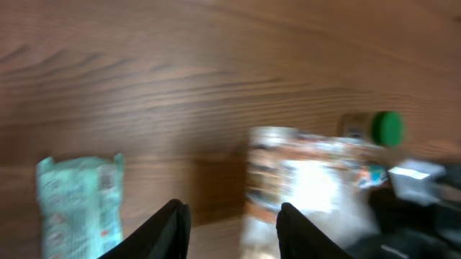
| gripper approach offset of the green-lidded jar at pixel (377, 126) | 29.5 centimeters. |
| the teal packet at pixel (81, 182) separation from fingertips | 21.2 centimeters. |
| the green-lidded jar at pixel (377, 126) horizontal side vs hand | Right. |
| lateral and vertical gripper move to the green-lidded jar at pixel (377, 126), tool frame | Right: 25.3 centimeters / down: 10.0 centimeters. |
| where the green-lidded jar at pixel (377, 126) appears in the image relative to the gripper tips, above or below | Above. |
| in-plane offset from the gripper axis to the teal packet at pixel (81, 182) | Left: 15.5 centimeters / down: 8.1 centimeters. |
